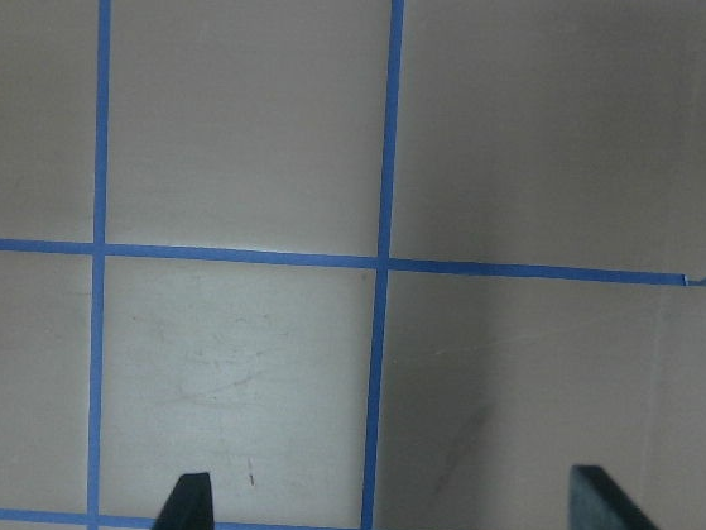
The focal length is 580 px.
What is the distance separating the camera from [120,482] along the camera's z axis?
1.663 feet

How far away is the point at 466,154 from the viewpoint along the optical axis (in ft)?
1.600

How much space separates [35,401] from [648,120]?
571mm

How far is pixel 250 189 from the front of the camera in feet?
1.603

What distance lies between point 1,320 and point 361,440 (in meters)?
0.327

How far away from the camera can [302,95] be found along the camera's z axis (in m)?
0.483

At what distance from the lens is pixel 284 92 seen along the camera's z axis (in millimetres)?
483

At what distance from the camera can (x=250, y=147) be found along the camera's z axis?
0.486 metres

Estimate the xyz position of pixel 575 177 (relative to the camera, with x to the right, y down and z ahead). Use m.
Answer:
(0.184, -0.072, 0.489)

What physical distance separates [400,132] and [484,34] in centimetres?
10.3

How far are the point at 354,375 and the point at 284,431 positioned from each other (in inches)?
3.09

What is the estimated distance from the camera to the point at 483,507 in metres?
0.510

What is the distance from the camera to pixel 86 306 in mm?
495

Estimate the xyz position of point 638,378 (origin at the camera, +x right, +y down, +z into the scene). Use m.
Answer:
(0.244, 0.097, 0.502)

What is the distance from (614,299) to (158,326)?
38.8 centimetres

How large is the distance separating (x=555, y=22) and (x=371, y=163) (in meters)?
0.187

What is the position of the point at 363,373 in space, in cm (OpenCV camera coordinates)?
(0.9, 9.3, 50.1)

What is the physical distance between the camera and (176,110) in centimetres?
48.3
